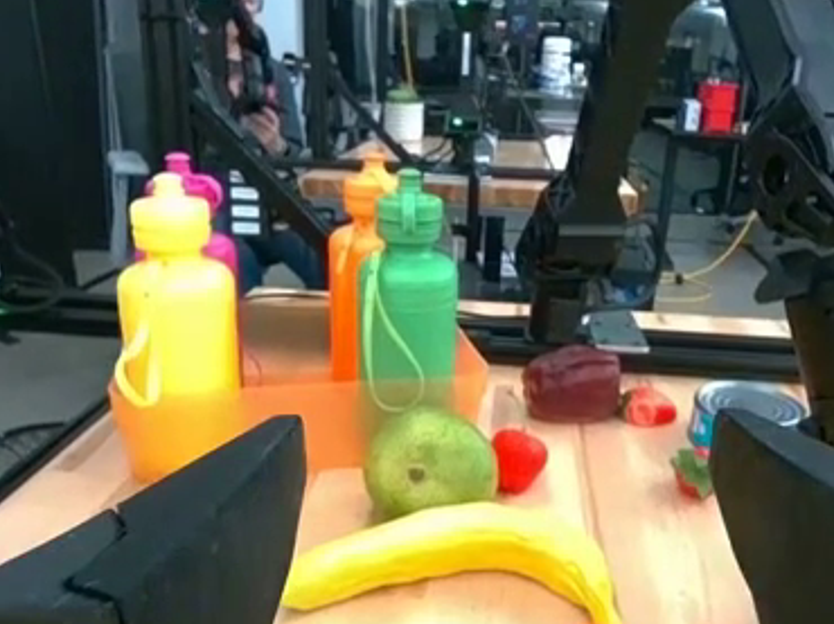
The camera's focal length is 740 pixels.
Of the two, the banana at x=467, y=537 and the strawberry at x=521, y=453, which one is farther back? strawberry
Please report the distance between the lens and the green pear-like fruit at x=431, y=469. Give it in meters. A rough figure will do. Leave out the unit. 0.42
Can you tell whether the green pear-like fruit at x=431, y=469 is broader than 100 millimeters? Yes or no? no
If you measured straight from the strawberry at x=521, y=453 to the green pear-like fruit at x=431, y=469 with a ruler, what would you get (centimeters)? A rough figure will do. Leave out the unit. 9
